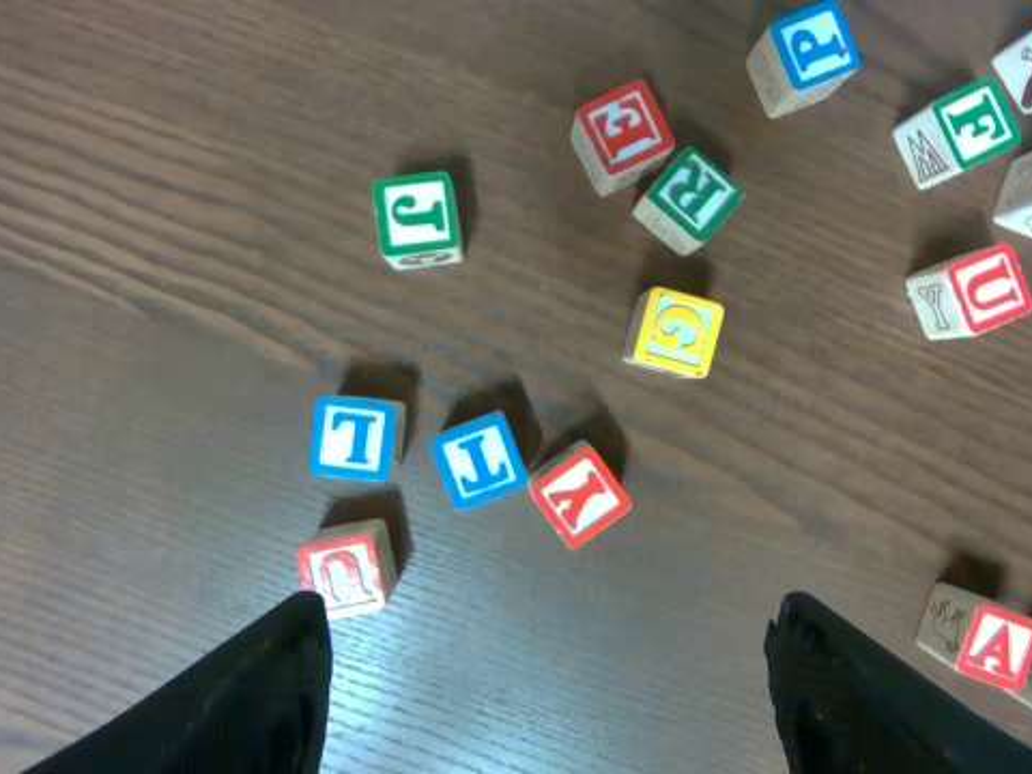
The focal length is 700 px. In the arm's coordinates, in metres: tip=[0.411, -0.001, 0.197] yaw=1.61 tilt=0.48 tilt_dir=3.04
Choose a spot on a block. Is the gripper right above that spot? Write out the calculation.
Block: at (805, 54)
Going straight down, the gripper lands at: (508, 482)
Offset right in the picture ≈ 0.114 m
Offset up in the picture ≈ 0.169 m
Picture right, in the arm's axes = (cos(yaw), sin(yaw)) = (cos(1.61), sin(1.61)) = (-0.039, 0.999)
Picture up, in the arm's axes = (-sin(yaw), cos(yaw)) = (-0.999, -0.039)
Move = offset right × picture right + offset up × picture up = 0.114 × (-0.039, 0.999) + 0.169 × (-0.999, -0.039) = (-0.173, 0.107) m
Goal = tip + move = (0.411, -0.001) + (-0.173, 0.107) = (0.238, 0.106) m
Length of the move = √((-0.173)² + 0.107²) = 0.203 m
Lined up (within 0.02 m)? 0.203 ≥ 0.02, so no
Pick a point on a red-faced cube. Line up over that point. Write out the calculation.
Red-faced cube: at (622, 138)
Going straight down, the gripper lands at: (508, 482)
Offset right in the picture ≈ 0.041 m
Offset up in the picture ≈ 0.133 m
Picture right, in the arm's axes = (cos(yaw), sin(yaw)) = (cos(1.61), sin(1.61)) = (-0.039, 0.999)
Picture up, in the arm's axes = (-sin(yaw), cos(yaw)) = (-0.999, -0.039)
Move = offset right × picture right + offset up × picture up = 0.041 × (-0.039, 0.999) + 0.133 × (-0.999, -0.039) = (-0.134, 0.036) m
Goal = tip + move = (0.411, -0.001) + (-0.134, 0.036) = (0.277, 0.035) m
Length of the move = √((-0.134)² + 0.036²) = 0.139 m
Lined up before the move (within 0.02 m)? 0.139 ≥ 0.02, so no
